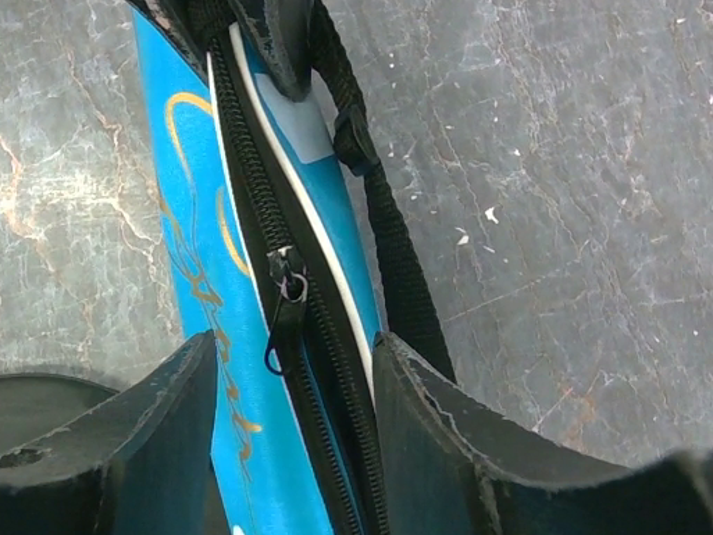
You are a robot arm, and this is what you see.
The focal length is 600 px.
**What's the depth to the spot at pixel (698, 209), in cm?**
42.4 centimetres

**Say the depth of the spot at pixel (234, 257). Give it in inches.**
7.4 inches

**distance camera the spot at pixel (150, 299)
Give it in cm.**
36.0 centimetres

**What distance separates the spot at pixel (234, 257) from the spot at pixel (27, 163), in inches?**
9.7 inches

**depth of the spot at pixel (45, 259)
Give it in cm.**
35.3 centimetres

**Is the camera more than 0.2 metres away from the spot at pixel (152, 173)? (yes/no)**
Yes

